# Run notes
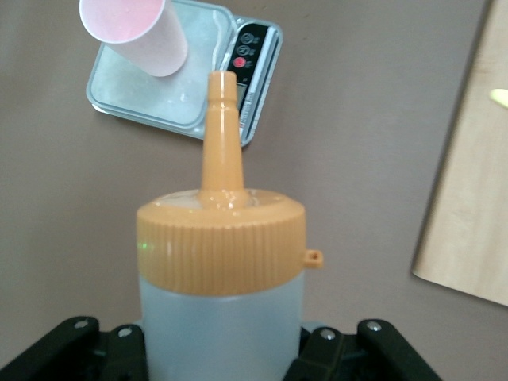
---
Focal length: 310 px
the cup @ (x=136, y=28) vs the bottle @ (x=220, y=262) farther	The cup
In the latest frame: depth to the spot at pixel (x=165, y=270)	2.9 in
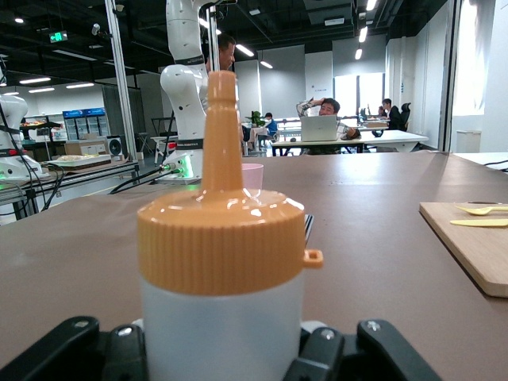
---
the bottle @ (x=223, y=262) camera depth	3.0 in
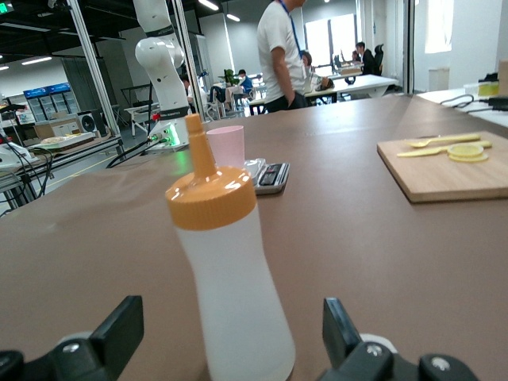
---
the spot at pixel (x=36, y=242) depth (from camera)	21.6 in
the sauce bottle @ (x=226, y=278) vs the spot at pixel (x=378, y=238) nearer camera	The sauce bottle @ (x=226, y=278)
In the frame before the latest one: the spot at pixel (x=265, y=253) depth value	3.1 in
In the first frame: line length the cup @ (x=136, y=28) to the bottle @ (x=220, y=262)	10.1 in
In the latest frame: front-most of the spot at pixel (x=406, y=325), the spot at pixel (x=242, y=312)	The spot at pixel (x=242, y=312)
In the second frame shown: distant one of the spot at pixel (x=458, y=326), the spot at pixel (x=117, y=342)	The spot at pixel (x=458, y=326)
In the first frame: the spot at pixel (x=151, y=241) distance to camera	3.0 in
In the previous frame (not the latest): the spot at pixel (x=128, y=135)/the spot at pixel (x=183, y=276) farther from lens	The spot at pixel (x=128, y=135)
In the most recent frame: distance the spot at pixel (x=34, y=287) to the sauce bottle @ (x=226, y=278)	14.5 in
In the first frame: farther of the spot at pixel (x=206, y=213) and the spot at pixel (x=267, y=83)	The spot at pixel (x=267, y=83)
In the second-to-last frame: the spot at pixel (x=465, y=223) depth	19.0 in
